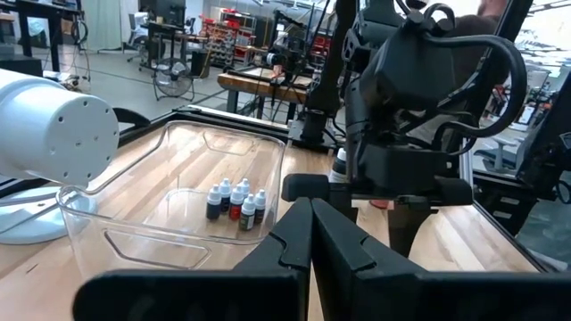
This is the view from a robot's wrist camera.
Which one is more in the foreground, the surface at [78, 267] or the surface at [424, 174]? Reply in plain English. Depth-wise, of the surface at [78, 267] and the surface at [424, 174], the nearer is the surface at [424, 174].
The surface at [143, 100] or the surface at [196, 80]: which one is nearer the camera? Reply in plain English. Of the surface at [143, 100] and the surface at [196, 80], the shallower in depth is the surface at [143, 100].
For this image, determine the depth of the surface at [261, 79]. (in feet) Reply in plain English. From the lens, the surface at [261, 79] is about 5.2 feet away.
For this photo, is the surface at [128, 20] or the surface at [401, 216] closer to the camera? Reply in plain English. In the depth comparison of the surface at [128, 20] and the surface at [401, 216], the closer one is the surface at [401, 216].
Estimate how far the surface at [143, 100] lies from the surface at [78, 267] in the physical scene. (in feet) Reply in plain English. The surface at [78, 267] and the surface at [143, 100] sit about 12.3 feet from each other.
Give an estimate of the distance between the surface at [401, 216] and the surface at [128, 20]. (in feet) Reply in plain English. The surface at [128, 20] lies at a distance from the surface at [401, 216] of about 18.9 feet.
